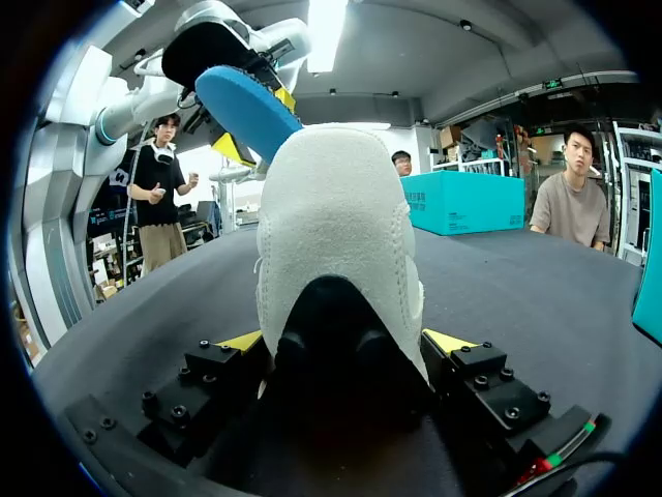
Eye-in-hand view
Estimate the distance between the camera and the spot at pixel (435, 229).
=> 18.0 inches.
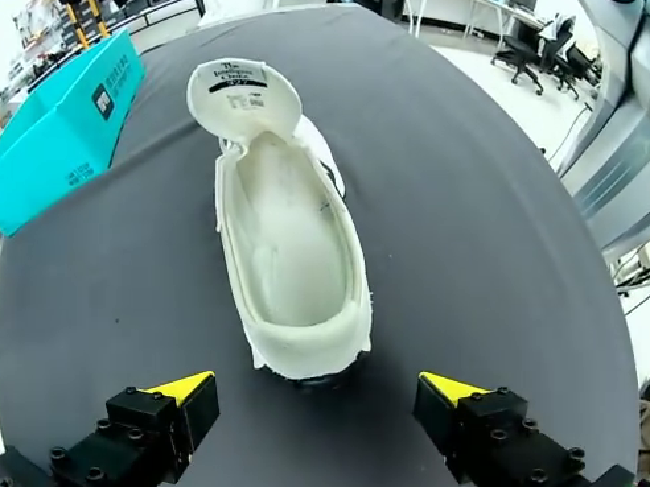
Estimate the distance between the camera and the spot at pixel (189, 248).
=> 9.9 inches.
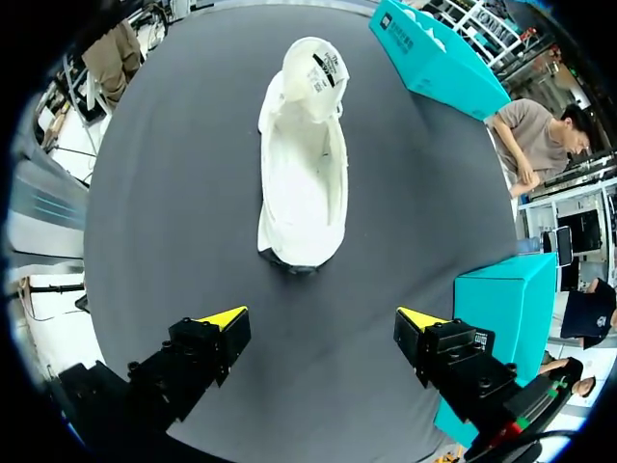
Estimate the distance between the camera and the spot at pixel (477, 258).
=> 12.3 inches.
